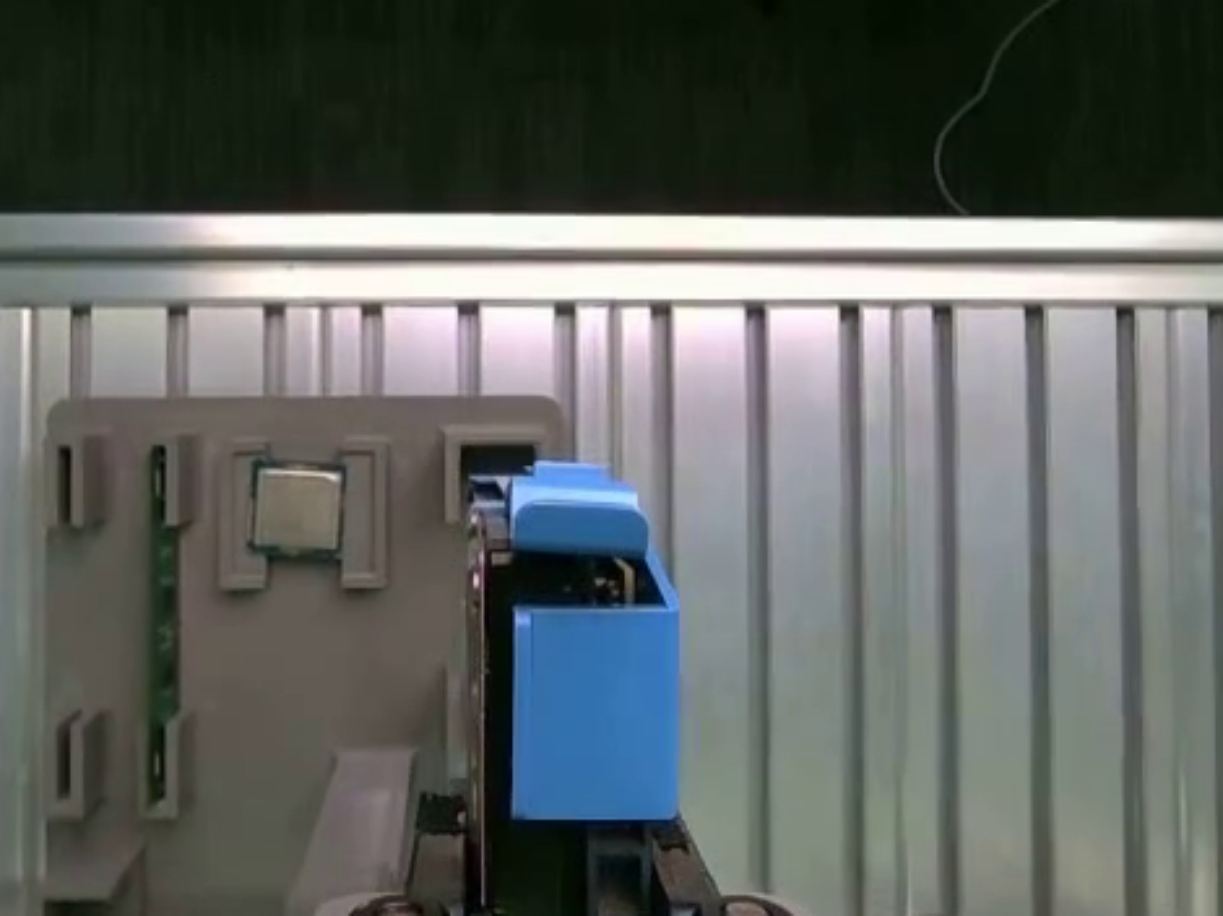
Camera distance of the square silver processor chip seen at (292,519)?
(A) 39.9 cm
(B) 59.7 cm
A
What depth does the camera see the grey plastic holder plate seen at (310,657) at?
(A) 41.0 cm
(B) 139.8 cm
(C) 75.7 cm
A
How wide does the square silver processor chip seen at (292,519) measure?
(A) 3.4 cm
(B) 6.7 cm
A
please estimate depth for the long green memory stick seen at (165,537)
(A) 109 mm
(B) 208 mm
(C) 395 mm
C
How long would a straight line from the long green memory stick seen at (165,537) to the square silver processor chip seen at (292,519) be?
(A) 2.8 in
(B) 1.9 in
B
